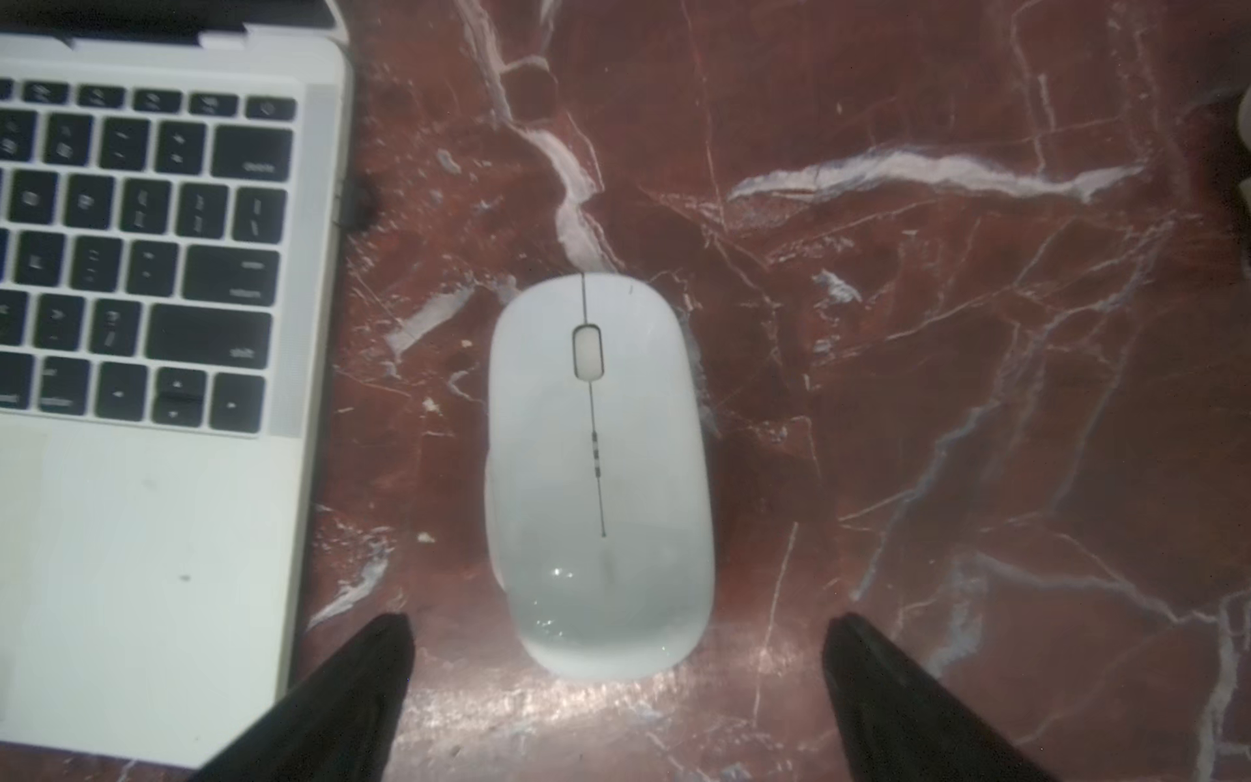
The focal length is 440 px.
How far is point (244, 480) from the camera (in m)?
0.14
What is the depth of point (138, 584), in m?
0.14
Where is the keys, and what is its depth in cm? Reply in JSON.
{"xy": [204, 340], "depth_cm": 13.9}
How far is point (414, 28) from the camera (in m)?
0.15
